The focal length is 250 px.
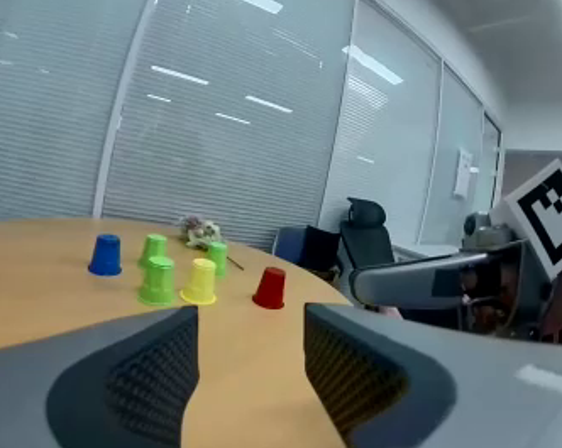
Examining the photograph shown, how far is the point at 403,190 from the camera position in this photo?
1793mm

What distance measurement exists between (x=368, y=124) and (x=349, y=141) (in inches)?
7.99

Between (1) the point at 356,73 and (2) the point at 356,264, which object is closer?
(2) the point at 356,264

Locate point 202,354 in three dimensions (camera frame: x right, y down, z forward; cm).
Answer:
(-11.1, 19.3, 35.0)

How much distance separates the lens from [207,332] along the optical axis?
408mm

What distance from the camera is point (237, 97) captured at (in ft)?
3.475

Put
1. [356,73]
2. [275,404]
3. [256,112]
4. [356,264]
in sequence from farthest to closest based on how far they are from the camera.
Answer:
[356,73] → [356,264] → [256,112] → [275,404]

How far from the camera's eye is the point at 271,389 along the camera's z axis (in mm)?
316

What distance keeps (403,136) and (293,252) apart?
1.193m

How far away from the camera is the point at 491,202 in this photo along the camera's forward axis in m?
2.992

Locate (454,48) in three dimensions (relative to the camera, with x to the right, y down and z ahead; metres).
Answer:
(1.778, -1.675, 1.923)

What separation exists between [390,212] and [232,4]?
1612 millimetres

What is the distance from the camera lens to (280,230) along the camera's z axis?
4.106ft

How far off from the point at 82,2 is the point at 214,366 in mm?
1318

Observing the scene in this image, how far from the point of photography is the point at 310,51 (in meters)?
1.181

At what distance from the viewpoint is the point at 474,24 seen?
2.011 meters

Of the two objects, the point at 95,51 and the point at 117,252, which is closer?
the point at 117,252

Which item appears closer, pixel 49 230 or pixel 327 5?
pixel 49 230

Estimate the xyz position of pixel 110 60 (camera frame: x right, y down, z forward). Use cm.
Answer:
(-67.4, -63.5, 75.4)

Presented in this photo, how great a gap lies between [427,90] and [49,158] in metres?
2.478

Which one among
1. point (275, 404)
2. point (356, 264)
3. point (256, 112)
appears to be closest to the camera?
point (275, 404)

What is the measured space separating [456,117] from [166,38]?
99.20 inches

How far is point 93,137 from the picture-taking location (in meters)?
0.806
